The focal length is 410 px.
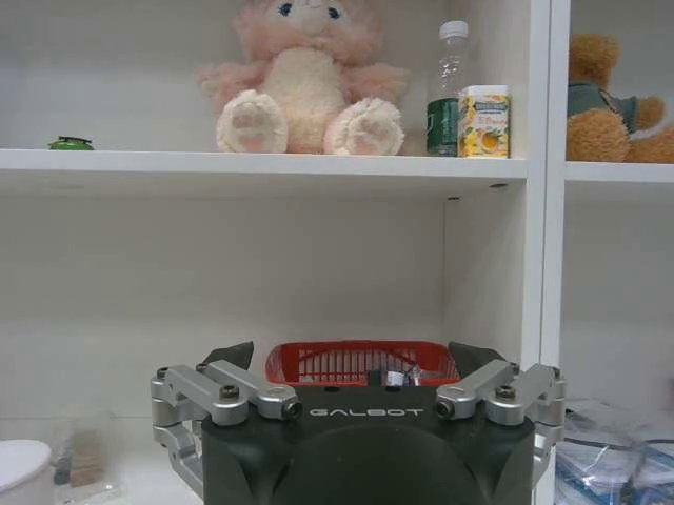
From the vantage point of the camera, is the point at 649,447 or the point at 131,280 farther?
the point at 131,280

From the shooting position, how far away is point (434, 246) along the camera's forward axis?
2.054 ft

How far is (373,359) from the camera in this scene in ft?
2.02

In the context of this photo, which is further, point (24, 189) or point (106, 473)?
point (24, 189)

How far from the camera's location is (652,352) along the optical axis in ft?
2.14

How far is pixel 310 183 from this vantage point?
1.423 ft

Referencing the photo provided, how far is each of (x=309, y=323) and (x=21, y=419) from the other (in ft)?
1.46

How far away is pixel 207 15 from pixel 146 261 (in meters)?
0.37

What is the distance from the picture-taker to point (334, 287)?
620 mm

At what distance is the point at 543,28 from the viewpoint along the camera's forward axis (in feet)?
1.25

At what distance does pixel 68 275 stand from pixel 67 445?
0.23m

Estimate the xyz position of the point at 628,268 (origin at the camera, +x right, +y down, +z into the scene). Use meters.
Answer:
(0.467, 0.021, 0.643)

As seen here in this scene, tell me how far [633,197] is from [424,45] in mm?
351

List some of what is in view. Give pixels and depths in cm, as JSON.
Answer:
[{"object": "red basket", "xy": [364, 362], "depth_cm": 61.5}]

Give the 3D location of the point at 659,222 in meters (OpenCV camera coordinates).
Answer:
(0.515, -0.052, 0.640)

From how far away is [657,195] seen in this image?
0.49 m

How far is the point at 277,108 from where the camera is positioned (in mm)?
388

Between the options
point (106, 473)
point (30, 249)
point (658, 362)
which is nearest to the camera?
point (106, 473)
